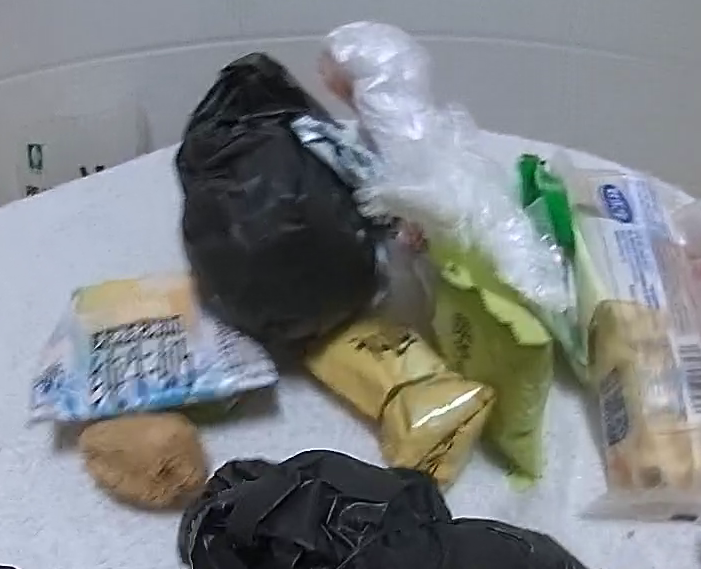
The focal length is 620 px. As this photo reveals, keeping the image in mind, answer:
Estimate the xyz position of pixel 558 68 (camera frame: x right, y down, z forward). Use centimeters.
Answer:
(32.8, -34.8, 90.9)

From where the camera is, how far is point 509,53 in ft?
3.011

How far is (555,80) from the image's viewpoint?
0.921 meters

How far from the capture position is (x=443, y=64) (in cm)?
95.1

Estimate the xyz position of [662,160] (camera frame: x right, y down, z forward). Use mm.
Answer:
(516, -221, 935)

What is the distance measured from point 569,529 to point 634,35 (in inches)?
34.68

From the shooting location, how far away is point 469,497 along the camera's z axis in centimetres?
22.0

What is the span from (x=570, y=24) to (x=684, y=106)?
224 millimetres

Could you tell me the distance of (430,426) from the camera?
0.213 meters

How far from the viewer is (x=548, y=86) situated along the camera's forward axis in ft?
3.050

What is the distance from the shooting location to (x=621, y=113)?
91.8cm

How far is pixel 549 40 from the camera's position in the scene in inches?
35.05
